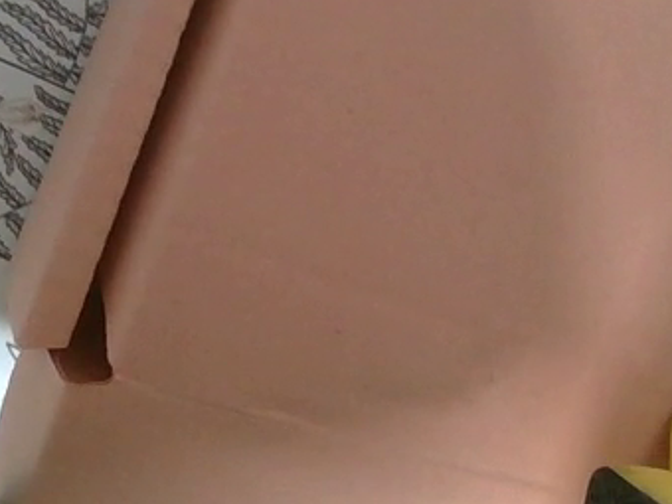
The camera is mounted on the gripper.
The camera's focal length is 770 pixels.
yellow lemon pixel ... not in frame
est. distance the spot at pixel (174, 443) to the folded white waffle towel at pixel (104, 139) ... folded white waffle towel not visible
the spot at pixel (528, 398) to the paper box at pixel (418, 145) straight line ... 42 mm
